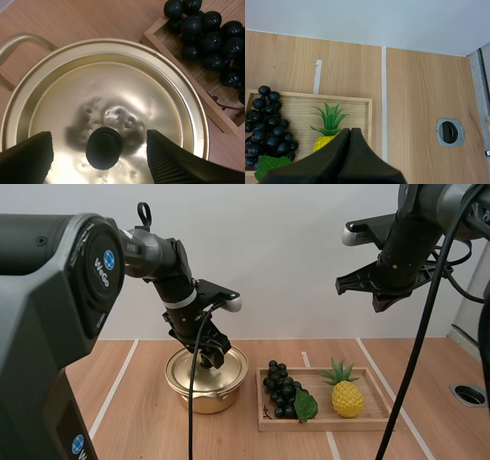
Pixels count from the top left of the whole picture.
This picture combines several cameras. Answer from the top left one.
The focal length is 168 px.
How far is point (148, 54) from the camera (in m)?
0.139
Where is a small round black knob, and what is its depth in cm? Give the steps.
Location: (103, 147)
Edges: (94, 168), (112, 129)
Apparent size = √((112 - 94)² + (168 - 129)²) = 43 px
True size ≈ 3.1 cm
Depth = focal length · true size / apparent size = 168 · 3.1 / 43 = 12.1 cm
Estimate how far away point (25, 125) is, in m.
0.139
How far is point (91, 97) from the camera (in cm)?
13.9
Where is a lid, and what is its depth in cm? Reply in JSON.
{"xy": [107, 90], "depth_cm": 14.0}
